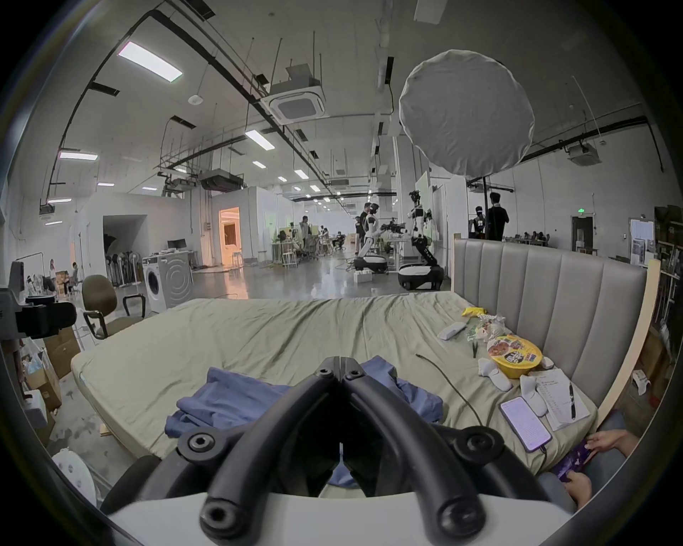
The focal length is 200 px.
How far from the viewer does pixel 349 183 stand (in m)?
7.804

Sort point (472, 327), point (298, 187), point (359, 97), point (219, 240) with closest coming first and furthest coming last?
point (472, 327), point (359, 97), point (219, 240), point (298, 187)

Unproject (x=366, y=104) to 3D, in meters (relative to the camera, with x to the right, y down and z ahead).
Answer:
(0.761, -5.248, 4.822)

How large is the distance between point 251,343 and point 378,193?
738.9 cm

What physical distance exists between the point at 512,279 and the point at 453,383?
489 millimetres

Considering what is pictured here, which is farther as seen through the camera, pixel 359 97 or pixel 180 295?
pixel 359 97

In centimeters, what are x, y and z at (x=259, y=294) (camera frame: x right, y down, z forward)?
(-145.6, 37.1, 339.3)

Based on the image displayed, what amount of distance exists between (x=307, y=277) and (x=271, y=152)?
17.429ft

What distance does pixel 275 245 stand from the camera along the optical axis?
22.157 feet

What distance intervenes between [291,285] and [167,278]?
7.512ft

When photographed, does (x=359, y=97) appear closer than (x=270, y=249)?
Yes

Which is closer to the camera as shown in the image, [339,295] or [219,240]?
[339,295]

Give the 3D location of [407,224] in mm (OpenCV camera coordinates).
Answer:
(1030, -762, 2985)

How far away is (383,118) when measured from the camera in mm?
5270

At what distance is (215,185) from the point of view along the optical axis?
234.13 inches

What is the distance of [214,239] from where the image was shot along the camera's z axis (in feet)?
22.913

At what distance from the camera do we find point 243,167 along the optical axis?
6.648m

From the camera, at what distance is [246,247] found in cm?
692.7

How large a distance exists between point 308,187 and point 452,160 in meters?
7.420

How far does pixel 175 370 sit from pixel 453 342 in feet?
3.253

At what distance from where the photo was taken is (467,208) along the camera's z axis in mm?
2292

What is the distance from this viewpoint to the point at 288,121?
10.246 feet

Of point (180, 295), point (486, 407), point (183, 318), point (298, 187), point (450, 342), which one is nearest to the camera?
point (486, 407)
